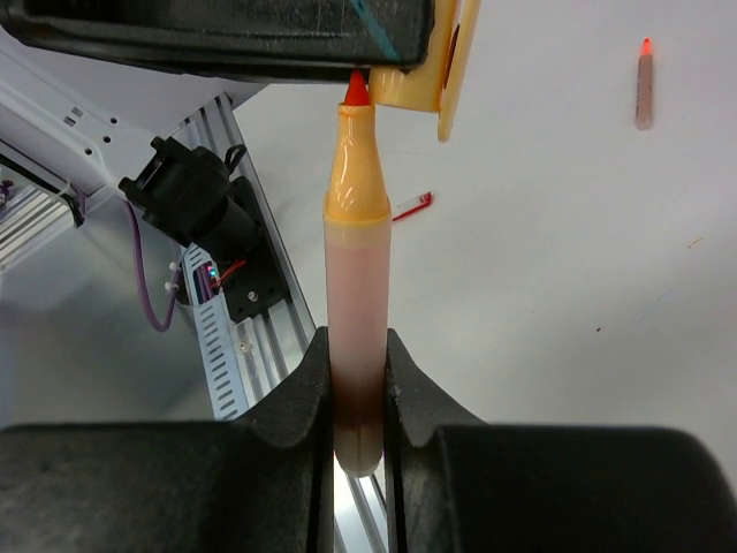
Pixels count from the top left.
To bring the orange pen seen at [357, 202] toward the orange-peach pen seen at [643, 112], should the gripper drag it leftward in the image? no
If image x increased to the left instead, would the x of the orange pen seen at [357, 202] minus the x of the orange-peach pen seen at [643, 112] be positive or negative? positive
